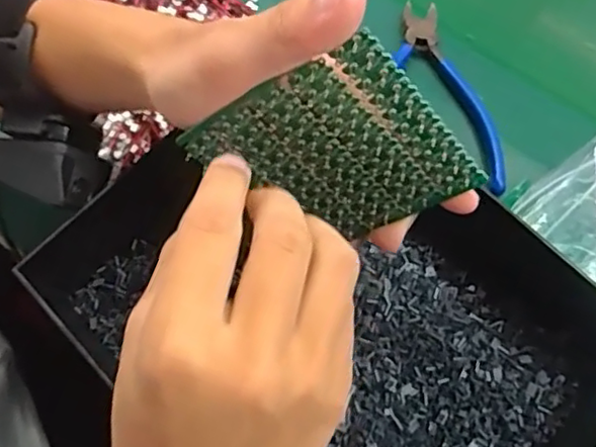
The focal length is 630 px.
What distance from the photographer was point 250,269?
0.629ft

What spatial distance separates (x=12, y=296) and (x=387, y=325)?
36.3 centimetres

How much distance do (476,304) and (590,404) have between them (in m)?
0.072

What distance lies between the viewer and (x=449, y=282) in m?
0.332

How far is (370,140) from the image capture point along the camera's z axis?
0.232 meters

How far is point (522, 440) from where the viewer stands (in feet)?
1.002

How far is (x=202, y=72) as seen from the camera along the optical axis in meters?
0.222

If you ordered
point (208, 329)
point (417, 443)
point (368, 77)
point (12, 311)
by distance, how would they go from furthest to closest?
point (12, 311) → point (417, 443) → point (368, 77) → point (208, 329)

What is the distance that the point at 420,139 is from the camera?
228mm

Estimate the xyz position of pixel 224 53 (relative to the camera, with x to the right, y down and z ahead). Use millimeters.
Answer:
(-25, -58, 215)

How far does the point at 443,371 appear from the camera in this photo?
0.316 meters

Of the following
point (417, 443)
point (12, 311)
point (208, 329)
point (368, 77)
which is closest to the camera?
point (208, 329)

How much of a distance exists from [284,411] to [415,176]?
105 mm

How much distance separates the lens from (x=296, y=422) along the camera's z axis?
18.9cm

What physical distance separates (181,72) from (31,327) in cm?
39.0

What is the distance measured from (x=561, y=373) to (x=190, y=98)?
226 millimetres

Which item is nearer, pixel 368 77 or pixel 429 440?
pixel 368 77

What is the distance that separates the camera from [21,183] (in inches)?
11.61

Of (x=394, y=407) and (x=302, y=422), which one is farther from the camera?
(x=394, y=407)

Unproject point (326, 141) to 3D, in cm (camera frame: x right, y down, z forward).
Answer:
(1.1, -3.1, 23.6)

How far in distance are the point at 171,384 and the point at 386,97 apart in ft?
0.385

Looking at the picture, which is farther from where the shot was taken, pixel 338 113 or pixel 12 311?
pixel 12 311

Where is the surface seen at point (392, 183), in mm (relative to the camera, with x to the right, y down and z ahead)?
(37, -16, 246)
